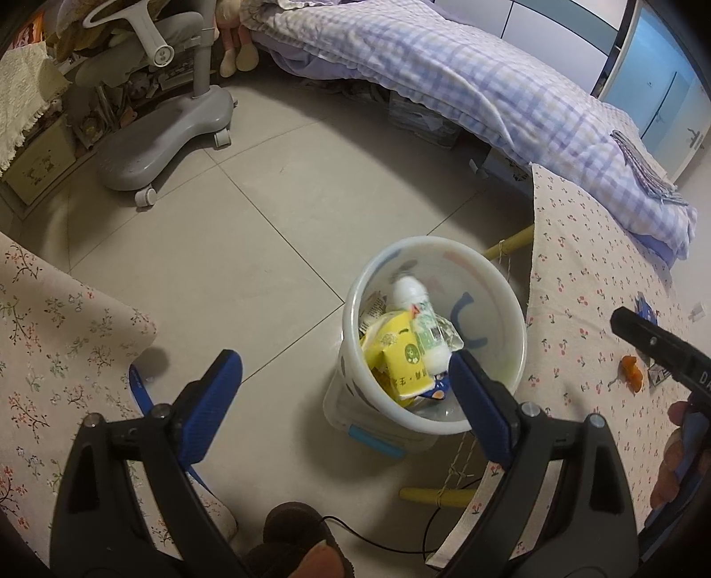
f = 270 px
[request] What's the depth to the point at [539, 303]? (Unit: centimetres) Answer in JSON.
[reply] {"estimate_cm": 24.3}
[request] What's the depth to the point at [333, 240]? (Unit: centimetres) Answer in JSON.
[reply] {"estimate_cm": 62.8}
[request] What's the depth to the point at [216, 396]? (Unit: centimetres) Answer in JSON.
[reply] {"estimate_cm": 8.3}
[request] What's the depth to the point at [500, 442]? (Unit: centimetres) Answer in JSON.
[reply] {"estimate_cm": 6.3}
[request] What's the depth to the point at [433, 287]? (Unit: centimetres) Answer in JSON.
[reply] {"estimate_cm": 32.7}
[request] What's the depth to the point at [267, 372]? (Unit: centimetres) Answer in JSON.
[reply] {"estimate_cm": 47.9}
